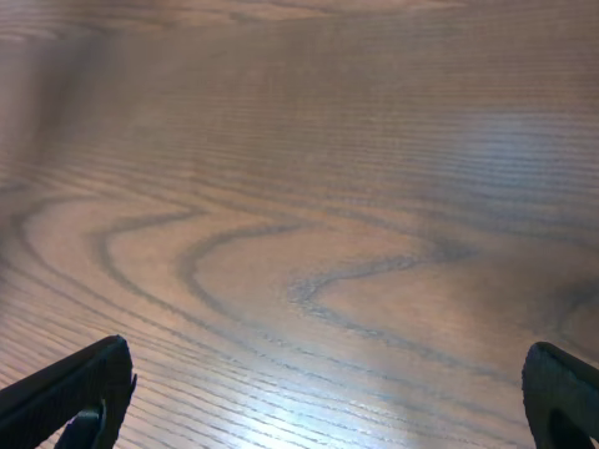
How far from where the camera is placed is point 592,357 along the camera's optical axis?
0.624 feet

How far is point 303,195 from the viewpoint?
11.18 inches

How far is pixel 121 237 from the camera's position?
33.8 centimetres

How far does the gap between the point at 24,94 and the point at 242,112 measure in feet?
0.977

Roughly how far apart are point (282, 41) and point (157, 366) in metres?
0.271

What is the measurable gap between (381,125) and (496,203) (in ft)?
0.309

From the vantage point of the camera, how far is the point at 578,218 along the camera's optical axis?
0.693 ft

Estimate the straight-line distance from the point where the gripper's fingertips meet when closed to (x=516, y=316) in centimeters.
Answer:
16.0

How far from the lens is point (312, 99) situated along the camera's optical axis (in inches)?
12.12

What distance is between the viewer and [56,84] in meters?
0.447

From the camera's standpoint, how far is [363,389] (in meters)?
0.228

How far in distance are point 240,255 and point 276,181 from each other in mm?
59

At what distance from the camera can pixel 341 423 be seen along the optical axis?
227mm

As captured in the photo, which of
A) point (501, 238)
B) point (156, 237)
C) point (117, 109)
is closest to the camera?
point (501, 238)

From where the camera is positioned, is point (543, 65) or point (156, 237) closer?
point (543, 65)

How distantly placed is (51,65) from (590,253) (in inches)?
21.13

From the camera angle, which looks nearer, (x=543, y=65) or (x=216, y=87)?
(x=543, y=65)

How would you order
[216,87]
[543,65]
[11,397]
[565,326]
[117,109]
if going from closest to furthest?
[11,397] → [565,326] → [543,65] → [216,87] → [117,109]

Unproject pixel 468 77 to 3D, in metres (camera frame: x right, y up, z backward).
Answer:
(0.113, 0.098, -0.263)

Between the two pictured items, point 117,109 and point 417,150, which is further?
point 117,109

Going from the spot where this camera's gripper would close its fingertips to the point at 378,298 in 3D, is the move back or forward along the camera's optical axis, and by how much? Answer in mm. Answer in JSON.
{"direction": "forward", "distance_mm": 146}

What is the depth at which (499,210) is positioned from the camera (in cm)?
22.9

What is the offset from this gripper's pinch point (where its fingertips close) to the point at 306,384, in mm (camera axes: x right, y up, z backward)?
(-1, -61, -147)

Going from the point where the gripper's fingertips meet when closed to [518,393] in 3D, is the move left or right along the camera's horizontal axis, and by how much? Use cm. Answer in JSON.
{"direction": "right", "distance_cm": 10.6}

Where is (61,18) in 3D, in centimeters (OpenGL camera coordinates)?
(-27.8, 24.3, -48.7)

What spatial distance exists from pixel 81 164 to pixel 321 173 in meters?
0.242

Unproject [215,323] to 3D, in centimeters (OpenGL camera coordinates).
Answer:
(-5.7, -6.7, -27.9)
